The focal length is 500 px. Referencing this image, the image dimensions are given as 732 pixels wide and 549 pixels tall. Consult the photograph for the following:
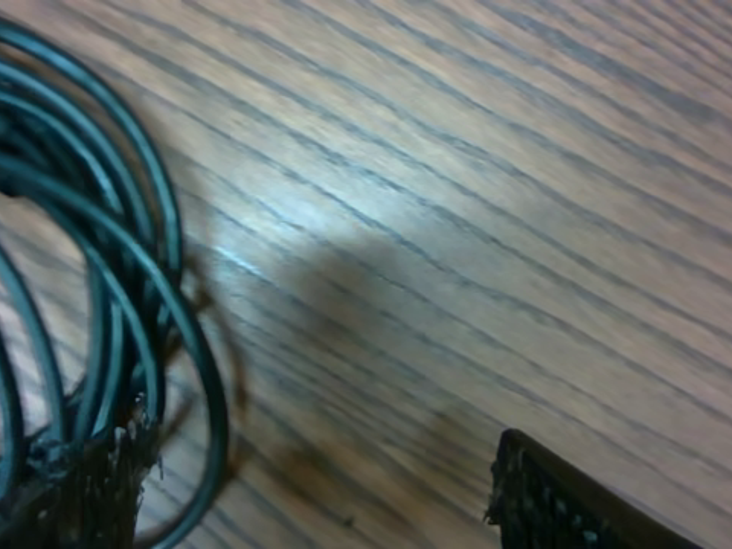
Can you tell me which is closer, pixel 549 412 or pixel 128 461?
pixel 128 461

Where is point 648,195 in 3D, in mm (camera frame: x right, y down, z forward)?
(72, -20, 133)

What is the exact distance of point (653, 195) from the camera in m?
0.133

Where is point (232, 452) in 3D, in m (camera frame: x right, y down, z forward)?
(-0.034, 0.045, 0.122)

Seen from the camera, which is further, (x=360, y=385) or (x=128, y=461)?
(x=360, y=385)

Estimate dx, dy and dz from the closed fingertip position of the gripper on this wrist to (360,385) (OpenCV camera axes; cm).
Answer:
(0.7, -0.7, 3.0)

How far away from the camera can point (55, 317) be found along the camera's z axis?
119 millimetres

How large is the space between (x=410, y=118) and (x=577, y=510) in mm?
94

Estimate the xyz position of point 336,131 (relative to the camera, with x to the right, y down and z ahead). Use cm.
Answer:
(-0.8, -3.6, 12.6)

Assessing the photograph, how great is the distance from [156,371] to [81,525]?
0.138 ft

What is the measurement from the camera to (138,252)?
4.08 inches

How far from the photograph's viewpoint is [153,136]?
0.400 ft

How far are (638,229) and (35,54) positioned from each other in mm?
157

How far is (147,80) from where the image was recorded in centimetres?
12.2

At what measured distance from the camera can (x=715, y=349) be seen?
0.437 feet

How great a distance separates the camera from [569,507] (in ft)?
0.231

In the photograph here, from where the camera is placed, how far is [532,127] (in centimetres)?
13.0

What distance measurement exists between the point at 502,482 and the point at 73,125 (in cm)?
12.1

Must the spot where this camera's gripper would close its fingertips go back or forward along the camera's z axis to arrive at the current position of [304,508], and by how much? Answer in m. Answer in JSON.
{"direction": "forward", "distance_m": 0.028}

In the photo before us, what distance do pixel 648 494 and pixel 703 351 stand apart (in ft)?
0.128

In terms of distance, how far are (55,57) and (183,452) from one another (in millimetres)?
103

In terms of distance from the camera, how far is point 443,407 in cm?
12.7

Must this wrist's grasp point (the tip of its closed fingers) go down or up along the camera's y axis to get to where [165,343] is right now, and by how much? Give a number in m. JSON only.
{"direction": "up", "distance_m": 0.018}

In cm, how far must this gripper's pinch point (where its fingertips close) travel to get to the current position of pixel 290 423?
3.1

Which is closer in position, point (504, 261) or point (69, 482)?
point (69, 482)
